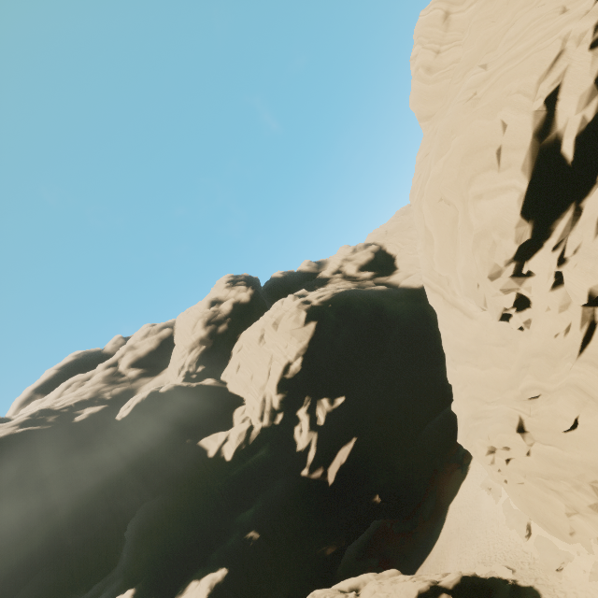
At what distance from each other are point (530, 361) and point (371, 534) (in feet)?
141

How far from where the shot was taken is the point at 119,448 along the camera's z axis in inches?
2095

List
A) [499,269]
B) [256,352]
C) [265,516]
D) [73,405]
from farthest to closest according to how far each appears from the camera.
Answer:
[73,405]
[256,352]
[265,516]
[499,269]

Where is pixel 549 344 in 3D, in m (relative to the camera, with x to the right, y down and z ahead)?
(14.42, 2.60, 17.19)

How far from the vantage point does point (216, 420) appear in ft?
184

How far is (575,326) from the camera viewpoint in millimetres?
15641

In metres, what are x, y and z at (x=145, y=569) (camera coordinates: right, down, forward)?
(-18.73, 32.96, 36.44)

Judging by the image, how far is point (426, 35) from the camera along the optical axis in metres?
26.5

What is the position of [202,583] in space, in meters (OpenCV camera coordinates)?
(-10.67, 31.40, 33.00)

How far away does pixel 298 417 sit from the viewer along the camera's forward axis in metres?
48.8

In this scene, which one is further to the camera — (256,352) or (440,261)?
(256,352)

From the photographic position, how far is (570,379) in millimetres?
16016

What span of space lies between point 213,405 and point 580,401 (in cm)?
5519

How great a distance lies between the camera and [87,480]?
50469 mm

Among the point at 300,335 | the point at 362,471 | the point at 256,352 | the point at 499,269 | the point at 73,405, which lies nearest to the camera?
the point at 499,269

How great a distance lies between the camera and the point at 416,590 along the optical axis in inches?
668

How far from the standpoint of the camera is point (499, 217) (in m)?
15.3

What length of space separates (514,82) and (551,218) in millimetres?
6751

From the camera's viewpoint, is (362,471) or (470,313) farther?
(362,471)

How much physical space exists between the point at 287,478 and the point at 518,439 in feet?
113

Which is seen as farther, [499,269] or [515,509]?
[515,509]

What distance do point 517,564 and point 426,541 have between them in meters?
21.3

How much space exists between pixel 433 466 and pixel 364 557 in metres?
16.3
